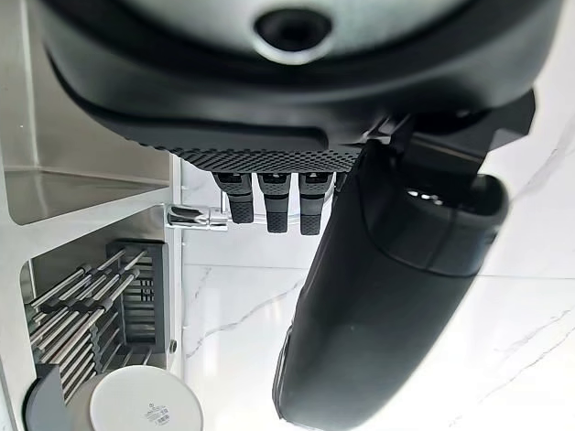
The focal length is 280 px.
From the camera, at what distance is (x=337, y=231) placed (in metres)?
0.07

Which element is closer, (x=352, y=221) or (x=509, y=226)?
(x=352, y=221)

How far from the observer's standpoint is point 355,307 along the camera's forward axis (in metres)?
0.07

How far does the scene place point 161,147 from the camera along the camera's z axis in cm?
6.9

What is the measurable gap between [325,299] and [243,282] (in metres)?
0.48

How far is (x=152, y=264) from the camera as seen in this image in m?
0.43

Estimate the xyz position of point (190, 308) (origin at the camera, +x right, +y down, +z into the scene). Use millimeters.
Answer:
(-182, 176, 525)

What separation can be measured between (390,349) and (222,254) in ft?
1.54

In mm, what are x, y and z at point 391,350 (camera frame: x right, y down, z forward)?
(28, 36, 72)

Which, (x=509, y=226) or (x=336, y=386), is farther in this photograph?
(x=509, y=226)

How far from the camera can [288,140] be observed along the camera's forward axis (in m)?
0.07

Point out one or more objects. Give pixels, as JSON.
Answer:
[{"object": "bowl", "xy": [144, 407]}]

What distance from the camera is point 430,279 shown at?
6.1 cm

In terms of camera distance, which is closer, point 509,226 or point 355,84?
point 355,84

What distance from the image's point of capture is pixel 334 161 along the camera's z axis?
0.10 m

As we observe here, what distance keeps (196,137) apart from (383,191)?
46 mm

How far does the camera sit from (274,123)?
0.06 meters

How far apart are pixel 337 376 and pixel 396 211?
2.02 inches
